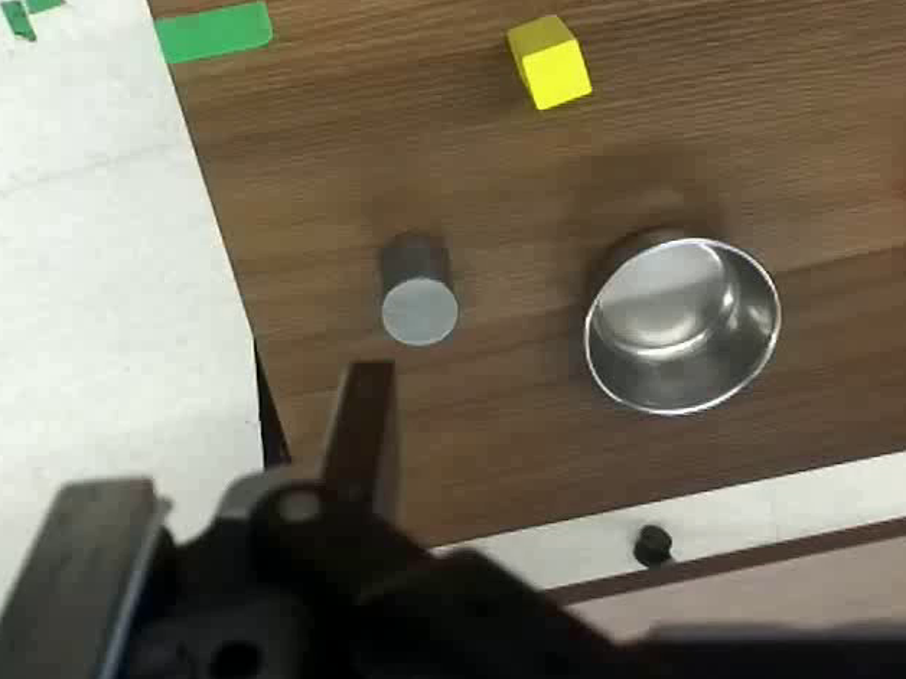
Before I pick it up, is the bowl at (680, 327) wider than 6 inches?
nope
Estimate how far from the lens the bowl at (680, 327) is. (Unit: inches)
27.6
